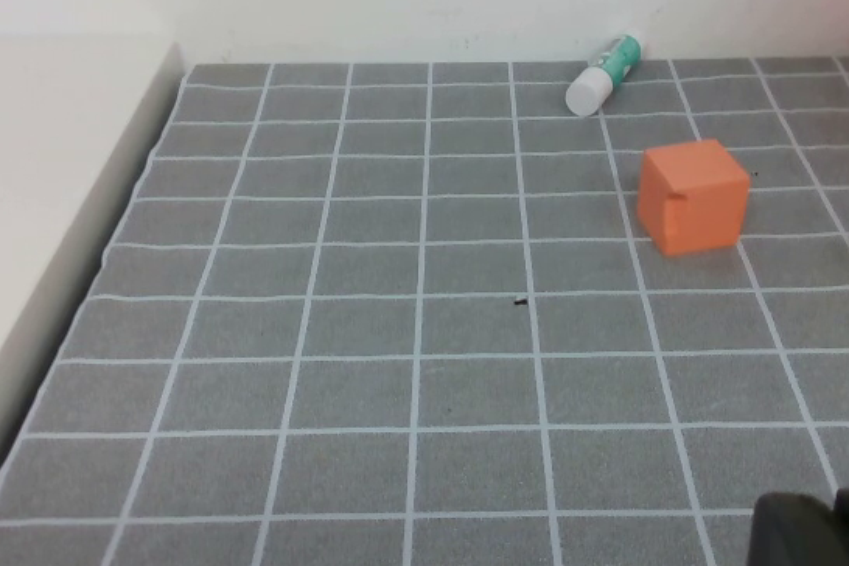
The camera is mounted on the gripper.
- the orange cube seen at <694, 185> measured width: 4.9 centimetres
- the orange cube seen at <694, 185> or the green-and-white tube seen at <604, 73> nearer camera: the orange cube
